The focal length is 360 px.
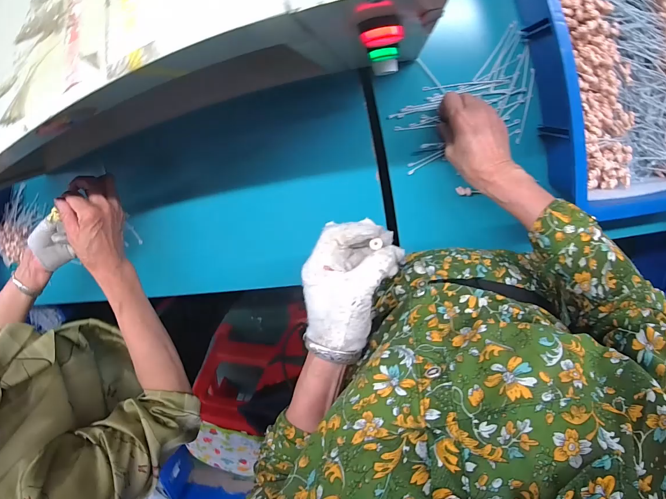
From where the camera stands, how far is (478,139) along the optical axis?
0.34 m

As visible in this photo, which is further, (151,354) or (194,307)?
(194,307)

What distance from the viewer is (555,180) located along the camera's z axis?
41.3cm

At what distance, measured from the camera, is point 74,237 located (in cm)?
36.2

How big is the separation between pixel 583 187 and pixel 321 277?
300mm

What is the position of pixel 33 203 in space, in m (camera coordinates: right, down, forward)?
(-0.593, -0.099, 0.522)

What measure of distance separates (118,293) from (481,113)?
483 millimetres

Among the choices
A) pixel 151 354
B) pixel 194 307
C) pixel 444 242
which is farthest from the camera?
pixel 194 307

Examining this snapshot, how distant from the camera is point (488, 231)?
45.5cm

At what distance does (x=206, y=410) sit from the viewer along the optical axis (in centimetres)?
102.5

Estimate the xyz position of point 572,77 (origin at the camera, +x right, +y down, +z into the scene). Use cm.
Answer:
(25.4, -17.8, 27.7)

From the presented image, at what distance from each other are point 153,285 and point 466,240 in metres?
0.49

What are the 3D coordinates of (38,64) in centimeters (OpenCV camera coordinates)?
(-21.0, -14.1, 16.7)

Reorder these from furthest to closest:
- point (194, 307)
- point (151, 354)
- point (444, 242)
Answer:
point (194, 307) > point (444, 242) > point (151, 354)

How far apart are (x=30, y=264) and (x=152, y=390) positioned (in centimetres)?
27.8

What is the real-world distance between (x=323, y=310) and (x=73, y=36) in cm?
29.2

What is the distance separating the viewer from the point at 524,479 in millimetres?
143

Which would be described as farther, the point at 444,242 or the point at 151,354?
the point at 444,242

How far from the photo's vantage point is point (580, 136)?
29.9cm

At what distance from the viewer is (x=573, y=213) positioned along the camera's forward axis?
29.9 cm

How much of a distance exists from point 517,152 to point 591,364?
0.30 m

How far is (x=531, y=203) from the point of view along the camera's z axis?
322 mm
